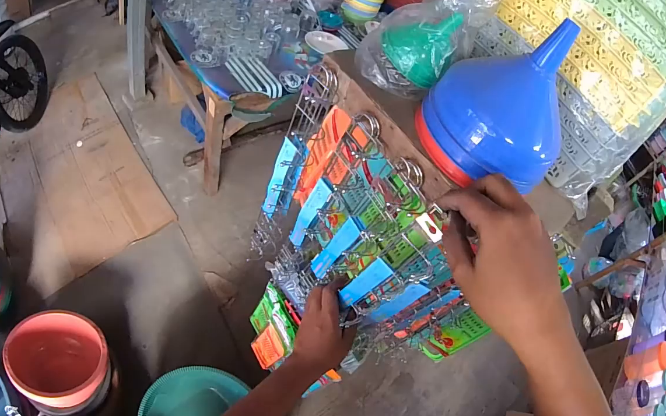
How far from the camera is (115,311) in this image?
1160 mm

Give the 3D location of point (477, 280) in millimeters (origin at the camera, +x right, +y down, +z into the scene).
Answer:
(105, 52, 242)

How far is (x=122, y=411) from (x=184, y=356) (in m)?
0.34

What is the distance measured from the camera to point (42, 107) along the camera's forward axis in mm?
1397

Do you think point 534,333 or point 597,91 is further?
point 597,91

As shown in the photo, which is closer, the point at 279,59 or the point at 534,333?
the point at 534,333

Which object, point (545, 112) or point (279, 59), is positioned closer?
point (545, 112)

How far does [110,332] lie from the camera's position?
1.11 m

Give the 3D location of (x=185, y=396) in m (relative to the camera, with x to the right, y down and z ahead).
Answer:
(-0.443, 0.555, 0.900)

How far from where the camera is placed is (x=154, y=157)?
1.59 m

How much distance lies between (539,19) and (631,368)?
4.959 ft

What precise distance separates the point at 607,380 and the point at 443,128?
1742 millimetres

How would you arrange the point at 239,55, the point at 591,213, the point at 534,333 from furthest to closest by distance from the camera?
the point at 239,55, the point at 591,213, the point at 534,333

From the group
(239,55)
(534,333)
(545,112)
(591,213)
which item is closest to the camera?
(534,333)

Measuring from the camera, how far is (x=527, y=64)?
264 millimetres

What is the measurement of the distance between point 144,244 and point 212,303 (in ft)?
1.23

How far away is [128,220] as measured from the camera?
1.35 metres

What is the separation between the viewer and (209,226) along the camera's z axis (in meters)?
1.52

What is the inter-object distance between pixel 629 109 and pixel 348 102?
0.30 metres

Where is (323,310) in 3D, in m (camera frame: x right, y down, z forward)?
(-0.014, 0.145, 0.496)

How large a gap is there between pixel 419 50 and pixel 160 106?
1767mm

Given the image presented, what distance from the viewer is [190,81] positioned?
1.54m

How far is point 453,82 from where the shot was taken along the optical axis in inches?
12.01
